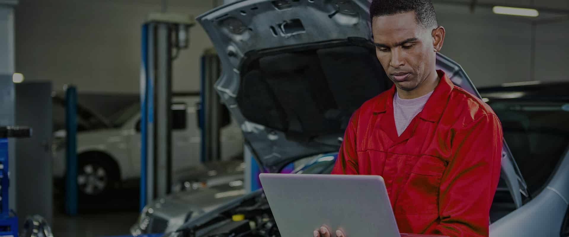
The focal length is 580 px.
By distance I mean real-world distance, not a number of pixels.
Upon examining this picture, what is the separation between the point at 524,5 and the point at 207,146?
7.02 meters

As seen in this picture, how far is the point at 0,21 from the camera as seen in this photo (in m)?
5.54

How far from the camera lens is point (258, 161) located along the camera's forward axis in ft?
9.26

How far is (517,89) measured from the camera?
3.20 metres

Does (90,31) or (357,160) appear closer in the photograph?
(357,160)

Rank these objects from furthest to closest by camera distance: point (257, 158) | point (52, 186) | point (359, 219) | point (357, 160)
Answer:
point (52, 186)
point (257, 158)
point (357, 160)
point (359, 219)

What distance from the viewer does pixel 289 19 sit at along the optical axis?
207 cm

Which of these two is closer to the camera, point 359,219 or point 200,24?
point 359,219

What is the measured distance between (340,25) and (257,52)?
43cm

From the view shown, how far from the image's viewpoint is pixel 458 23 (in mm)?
12953

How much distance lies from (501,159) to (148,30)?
548cm

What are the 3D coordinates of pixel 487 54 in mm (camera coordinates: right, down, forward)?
(4722, -1487, 13477)

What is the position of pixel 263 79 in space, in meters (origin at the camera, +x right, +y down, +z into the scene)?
(-0.09, -0.17, 2.47)

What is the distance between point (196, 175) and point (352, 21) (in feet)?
14.2

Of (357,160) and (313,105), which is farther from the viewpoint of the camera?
(313,105)

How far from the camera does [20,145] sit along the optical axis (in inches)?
257

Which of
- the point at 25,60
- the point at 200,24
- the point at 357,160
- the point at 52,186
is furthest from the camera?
the point at 25,60

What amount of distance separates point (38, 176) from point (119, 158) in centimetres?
230

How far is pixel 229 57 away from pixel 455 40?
11479 millimetres

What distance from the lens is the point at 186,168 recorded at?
6.65 metres

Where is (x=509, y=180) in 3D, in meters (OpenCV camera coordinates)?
(0.79, 0.22, 2.04)

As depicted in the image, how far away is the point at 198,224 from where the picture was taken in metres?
2.72

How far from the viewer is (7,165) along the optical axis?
8.43ft
